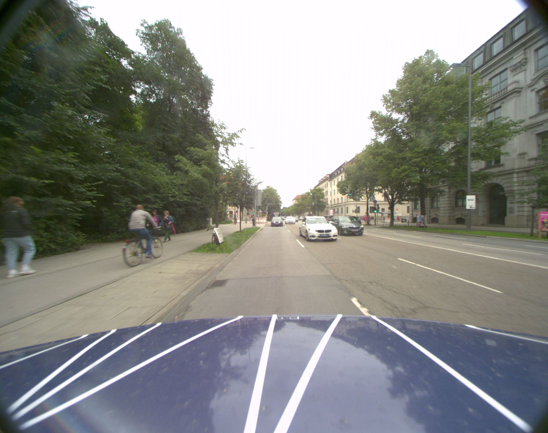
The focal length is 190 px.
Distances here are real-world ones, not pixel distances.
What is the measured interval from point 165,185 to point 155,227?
409cm

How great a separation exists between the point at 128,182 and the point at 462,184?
106 ft

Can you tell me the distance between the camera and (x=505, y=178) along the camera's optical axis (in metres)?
20.9

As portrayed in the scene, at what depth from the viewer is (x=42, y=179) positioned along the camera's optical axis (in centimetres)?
611

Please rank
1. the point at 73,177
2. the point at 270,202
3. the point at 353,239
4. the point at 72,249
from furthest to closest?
the point at 270,202
the point at 353,239
the point at 72,249
the point at 73,177

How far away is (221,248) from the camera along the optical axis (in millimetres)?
8600

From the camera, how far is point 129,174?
424 inches

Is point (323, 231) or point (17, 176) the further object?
point (323, 231)

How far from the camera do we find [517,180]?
20087 mm

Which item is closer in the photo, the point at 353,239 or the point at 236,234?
the point at 353,239

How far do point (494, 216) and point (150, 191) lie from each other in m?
35.8

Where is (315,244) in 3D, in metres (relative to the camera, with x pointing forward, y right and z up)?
(12.02, 2.50, -1.61)

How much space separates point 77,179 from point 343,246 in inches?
484

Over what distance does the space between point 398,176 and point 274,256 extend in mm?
17232

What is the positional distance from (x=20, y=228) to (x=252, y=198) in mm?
11447

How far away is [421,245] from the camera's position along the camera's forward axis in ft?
36.6

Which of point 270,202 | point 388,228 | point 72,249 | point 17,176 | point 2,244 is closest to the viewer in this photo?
point 2,244

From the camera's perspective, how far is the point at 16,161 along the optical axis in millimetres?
5564

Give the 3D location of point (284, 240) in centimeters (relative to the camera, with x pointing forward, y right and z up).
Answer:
(1436, 69, -161)

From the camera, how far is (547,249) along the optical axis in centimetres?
1048

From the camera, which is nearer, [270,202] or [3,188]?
[3,188]

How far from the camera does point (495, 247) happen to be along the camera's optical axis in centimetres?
1085

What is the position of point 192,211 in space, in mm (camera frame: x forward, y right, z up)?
(16639, -7167, 574)
